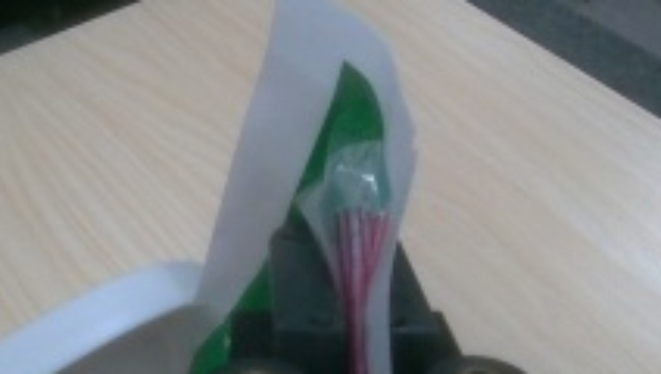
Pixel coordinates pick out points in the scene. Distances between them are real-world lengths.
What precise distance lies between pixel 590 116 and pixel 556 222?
0.317 ft

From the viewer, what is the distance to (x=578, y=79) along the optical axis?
1.521 feet

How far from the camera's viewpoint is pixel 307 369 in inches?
3.09

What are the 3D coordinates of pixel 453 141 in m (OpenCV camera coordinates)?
(0.072, -0.026, 0.412)

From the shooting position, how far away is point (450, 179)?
15.43 inches

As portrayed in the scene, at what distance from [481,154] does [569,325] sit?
0.116m

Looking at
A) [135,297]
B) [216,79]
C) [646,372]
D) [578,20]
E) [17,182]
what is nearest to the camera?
[135,297]

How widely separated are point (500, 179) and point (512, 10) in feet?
4.468

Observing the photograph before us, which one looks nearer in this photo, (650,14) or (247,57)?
(247,57)

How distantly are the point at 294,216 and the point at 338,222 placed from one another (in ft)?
0.044

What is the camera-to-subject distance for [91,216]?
0.351 metres

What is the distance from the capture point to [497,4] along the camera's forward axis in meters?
1.671

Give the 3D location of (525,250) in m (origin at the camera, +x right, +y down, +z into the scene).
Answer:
(0.100, 0.034, 0.361)

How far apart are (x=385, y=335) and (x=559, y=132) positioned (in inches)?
14.66

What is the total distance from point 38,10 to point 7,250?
0.655 metres

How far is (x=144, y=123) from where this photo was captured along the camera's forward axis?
0.401 meters

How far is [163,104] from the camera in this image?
16.29 inches

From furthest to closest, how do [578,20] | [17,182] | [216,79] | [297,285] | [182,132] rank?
[578,20]
[216,79]
[182,132]
[17,182]
[297,285]

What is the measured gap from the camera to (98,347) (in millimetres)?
108

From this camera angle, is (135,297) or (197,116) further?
(197,116)

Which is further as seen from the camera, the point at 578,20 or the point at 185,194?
the point at 578,20

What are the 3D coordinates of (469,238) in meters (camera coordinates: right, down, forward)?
(0.072, 0.027, 0.364)

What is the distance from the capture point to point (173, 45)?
1.489 ft
